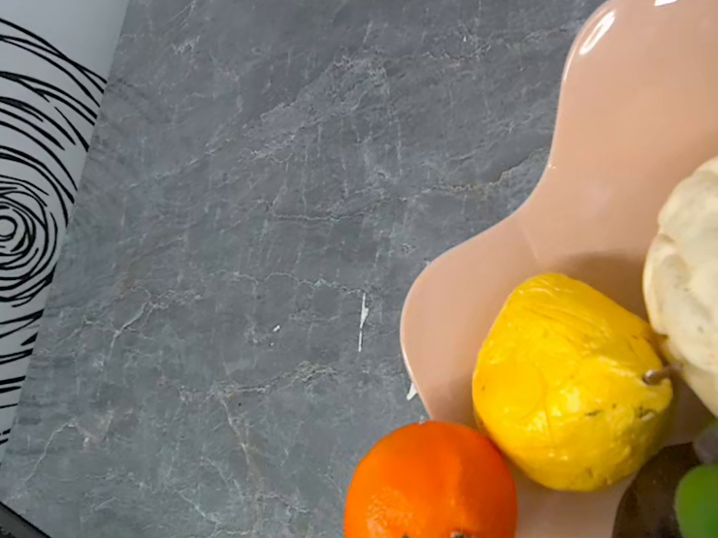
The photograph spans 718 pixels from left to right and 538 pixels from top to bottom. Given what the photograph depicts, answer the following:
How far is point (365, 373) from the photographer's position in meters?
0.30

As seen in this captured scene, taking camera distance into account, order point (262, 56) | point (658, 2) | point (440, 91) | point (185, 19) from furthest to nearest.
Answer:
1. point (185, 19)
2. point (262, 56)
3. point (440, 91)
4. point (658, 2)

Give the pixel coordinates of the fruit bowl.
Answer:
[654, 86]

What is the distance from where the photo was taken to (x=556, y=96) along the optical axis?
0.26 meters

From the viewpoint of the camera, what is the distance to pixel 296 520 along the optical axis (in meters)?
0.30

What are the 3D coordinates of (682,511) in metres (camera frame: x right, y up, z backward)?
(0.069, -0.049, -0.128)

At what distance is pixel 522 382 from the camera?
6.30 inches

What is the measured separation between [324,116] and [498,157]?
4.74 inches

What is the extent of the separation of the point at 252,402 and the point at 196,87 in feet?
0.71

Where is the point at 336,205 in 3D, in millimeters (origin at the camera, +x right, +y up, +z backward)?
(-9, 29, -336)

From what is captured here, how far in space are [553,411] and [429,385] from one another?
5.0 cm

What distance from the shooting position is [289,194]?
0.36 m

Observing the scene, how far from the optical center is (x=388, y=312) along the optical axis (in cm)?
29.5

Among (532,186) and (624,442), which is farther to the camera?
(532,186)

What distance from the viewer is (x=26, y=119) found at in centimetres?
58.7

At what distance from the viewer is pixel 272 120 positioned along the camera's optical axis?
391mm

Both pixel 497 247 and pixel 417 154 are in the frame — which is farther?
pixel 417 154

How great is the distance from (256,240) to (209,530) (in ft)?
0.47
